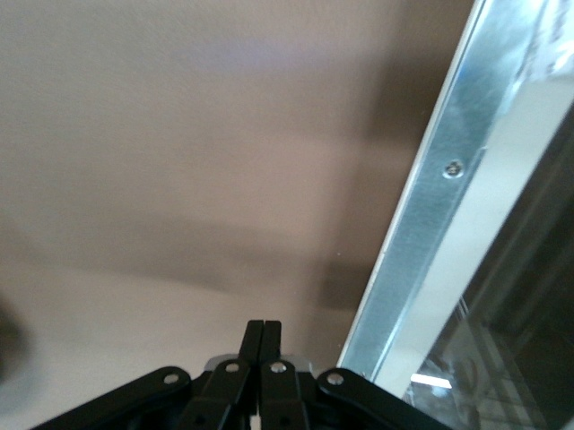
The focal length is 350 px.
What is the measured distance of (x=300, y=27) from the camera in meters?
0.139

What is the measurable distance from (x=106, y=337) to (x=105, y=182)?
0.398 ft

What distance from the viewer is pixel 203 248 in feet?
0.640

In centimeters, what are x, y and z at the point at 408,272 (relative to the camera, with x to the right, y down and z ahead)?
(5.9, 2.9, 17.2)

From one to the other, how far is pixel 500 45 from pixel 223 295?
0.183m

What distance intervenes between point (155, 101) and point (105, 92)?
2.4 cm

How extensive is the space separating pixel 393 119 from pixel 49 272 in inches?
8.62

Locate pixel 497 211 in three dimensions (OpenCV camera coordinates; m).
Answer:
(0.095, -0.002, 0.158)

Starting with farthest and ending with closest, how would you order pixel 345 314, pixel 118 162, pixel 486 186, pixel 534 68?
pixel 345 314 > pixel 118 162 > pixel 486 186 > pixel 534 68

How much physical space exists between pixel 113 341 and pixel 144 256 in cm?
8.4

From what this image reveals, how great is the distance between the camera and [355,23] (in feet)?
0.450

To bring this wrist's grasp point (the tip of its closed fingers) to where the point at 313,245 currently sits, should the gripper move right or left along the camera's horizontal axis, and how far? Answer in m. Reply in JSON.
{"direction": "right", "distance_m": 0.022}

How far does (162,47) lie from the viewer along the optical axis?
0.481ft

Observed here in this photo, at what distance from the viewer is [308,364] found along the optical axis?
0.445 feet

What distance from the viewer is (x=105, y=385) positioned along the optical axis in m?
0.265

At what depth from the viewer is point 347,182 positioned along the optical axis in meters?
0.170

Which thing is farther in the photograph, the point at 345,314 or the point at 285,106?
the point at 345,314

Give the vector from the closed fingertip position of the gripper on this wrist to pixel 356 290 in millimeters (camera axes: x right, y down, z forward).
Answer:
(48, -9, 46)

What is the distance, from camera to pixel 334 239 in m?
0.186

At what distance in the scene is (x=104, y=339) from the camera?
0.239 m

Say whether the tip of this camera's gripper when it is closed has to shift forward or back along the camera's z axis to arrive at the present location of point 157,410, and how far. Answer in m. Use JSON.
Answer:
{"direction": "back", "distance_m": 0.061}

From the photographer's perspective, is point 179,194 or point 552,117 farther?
point 179,194

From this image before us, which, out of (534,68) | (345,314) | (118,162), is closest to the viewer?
(534,68)

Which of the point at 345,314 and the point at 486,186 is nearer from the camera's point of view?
the point at 486,186

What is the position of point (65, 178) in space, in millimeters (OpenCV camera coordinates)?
(-118, -19, 180)

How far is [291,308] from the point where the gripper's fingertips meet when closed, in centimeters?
5.8

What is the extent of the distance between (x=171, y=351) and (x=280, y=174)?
6.11 inches
